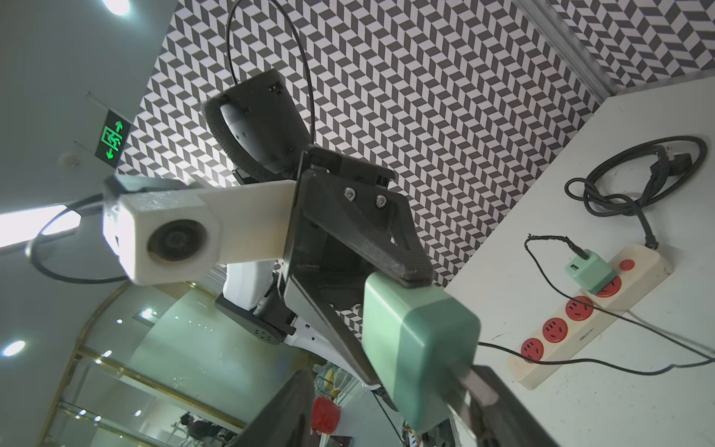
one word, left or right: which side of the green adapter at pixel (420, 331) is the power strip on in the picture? Right
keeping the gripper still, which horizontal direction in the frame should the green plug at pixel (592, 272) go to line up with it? Left
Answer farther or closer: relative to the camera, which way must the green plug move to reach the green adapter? Closer
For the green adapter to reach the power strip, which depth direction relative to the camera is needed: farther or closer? Farther
